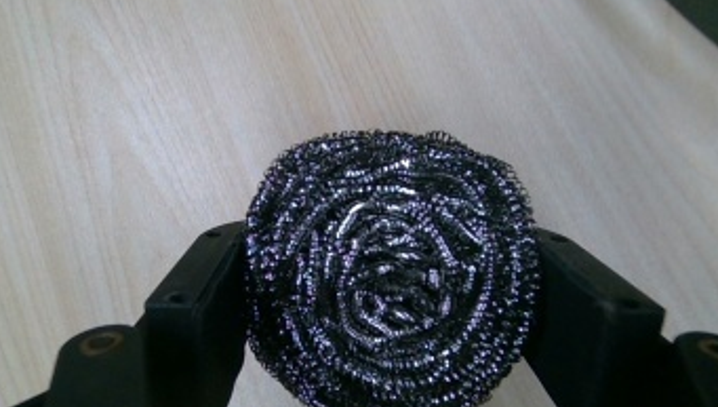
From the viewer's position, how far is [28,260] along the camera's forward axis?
14.6 cm

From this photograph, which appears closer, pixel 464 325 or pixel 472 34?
pixel 464 325

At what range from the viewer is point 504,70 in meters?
0.143

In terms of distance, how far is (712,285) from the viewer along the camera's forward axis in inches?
5.25

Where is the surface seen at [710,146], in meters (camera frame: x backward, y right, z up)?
(-0.137, 0.101, 0.016)

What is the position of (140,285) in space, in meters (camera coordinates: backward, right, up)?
(-0.143, -0.071, -0.027)

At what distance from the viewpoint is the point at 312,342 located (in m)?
0.070

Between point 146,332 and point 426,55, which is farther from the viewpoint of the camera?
point 426,55

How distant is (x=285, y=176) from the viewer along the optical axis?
75mm

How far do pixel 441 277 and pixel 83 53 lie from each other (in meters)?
0.149

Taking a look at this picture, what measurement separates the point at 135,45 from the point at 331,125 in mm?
73

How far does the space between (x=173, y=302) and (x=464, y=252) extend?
1.67 inches

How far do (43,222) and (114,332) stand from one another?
0.109 metres

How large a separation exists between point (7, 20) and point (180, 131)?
77 millimetres

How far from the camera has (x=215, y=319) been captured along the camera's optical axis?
0.068 meters

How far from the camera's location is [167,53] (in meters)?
0.150

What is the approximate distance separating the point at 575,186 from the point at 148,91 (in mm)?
138

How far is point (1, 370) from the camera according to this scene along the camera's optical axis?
0.143 m

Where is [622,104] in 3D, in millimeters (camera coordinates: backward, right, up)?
(-140, 78, 29)

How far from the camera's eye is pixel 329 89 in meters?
0.146

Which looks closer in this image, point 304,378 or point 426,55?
point 304,378
